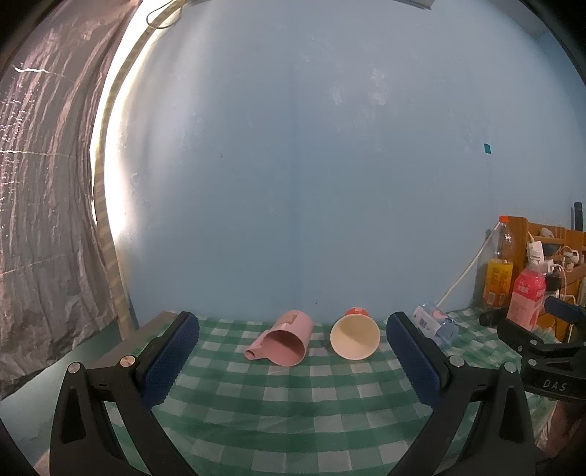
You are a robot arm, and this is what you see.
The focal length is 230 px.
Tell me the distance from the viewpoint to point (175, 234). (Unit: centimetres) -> 49.6 centimetres
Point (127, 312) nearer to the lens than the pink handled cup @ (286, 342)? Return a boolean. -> false
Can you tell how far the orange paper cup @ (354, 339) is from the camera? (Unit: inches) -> 14.8 inches
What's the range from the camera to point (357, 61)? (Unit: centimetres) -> 41.1 centimetres
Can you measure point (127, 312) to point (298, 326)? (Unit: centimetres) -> 46.5 centimetres
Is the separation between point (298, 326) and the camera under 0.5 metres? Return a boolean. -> true
